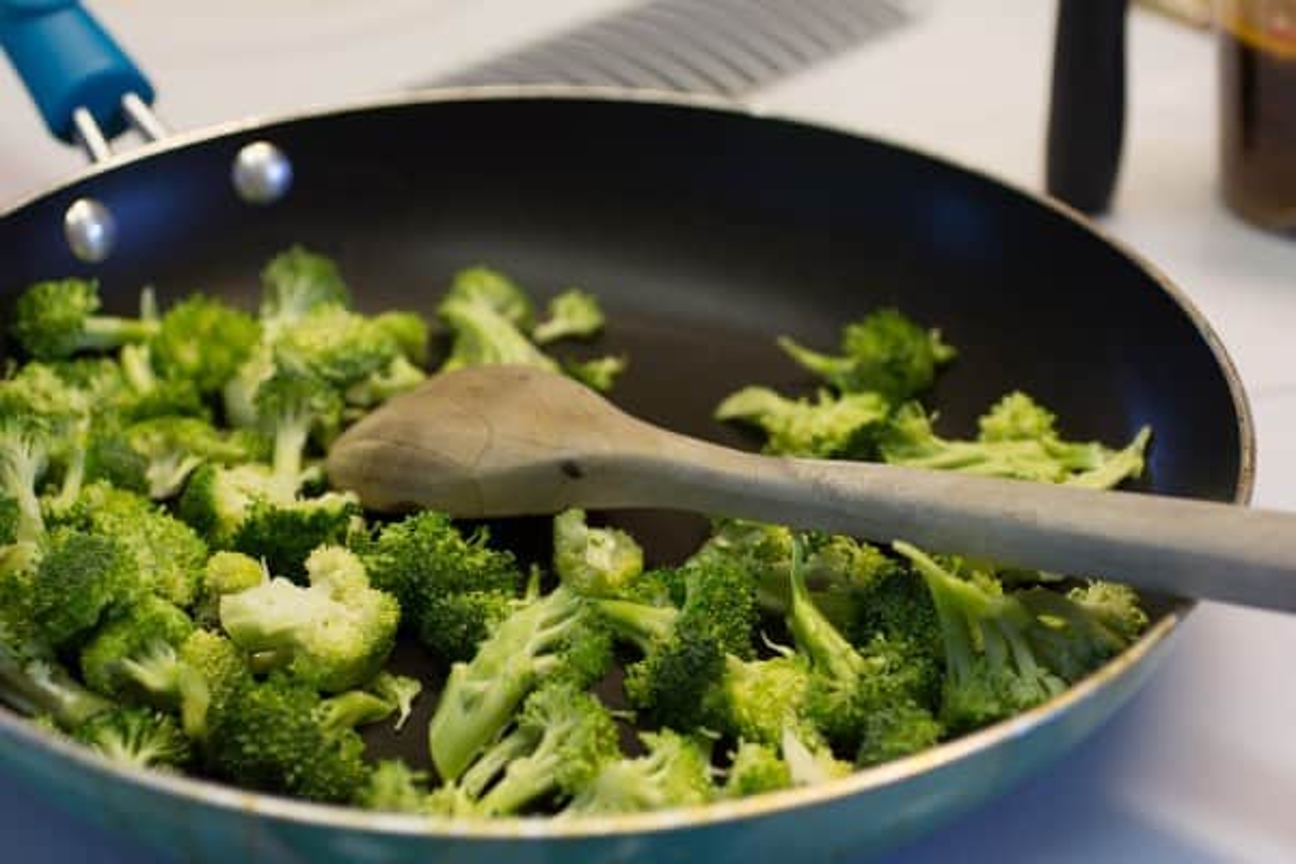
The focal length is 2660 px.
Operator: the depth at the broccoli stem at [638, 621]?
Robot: roughly 59.4cm
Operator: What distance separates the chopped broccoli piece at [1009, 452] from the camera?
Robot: roughly 64.5cm
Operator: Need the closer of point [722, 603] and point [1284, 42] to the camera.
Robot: point [722, 603]
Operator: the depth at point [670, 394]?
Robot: roughly 69.8cm
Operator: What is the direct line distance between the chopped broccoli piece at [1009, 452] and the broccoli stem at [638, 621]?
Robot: roughly 11.0cm
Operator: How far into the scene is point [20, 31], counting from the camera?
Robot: roughly 69.0cm
